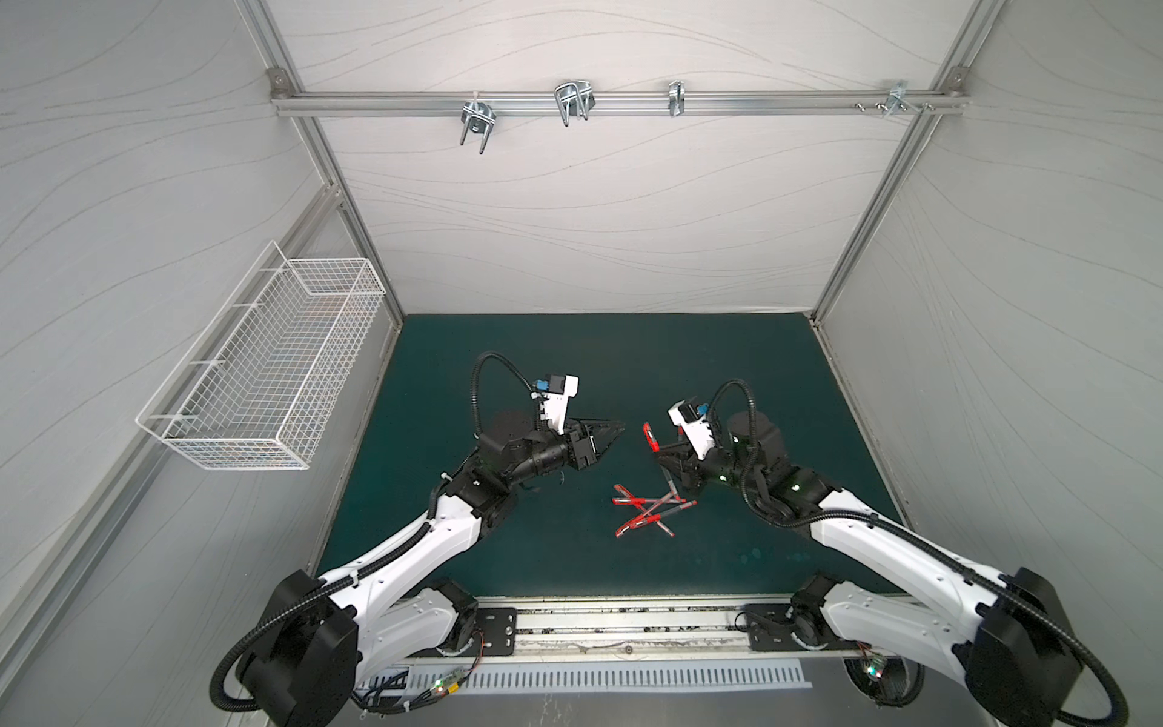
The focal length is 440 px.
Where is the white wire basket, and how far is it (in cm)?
(257, 389), 69.0 cm
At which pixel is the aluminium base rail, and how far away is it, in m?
(561, 632), 0.763 m
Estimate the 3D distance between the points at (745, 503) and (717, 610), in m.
0.30
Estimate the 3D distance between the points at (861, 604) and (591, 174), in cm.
88.3
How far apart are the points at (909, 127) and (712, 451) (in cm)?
77.9
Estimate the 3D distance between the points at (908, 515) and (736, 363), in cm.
48.6
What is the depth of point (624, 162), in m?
0.92
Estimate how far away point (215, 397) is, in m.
0.62
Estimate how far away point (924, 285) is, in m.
0.90
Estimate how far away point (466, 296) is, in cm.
121.7
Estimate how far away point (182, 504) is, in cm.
60.5
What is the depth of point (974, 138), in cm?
79.2
